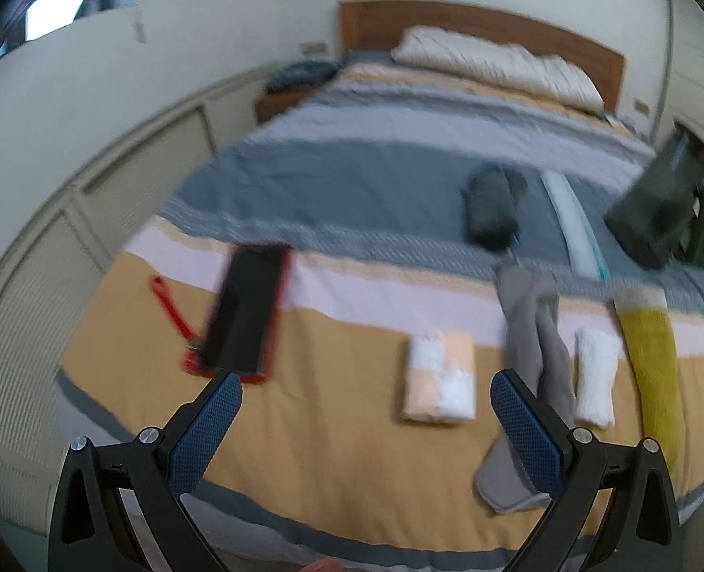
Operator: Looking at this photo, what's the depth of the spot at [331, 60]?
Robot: roughly 131.6 cm
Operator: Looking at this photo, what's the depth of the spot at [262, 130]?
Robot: roughly 57.6 cm
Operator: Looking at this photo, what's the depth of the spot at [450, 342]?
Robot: roughly 20.9 cm
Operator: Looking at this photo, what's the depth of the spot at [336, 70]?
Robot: roughly 125.2 cm
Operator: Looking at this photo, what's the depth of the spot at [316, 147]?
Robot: roughly 47.5 cm
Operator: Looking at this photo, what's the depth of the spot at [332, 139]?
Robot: roughly 49.8 cm
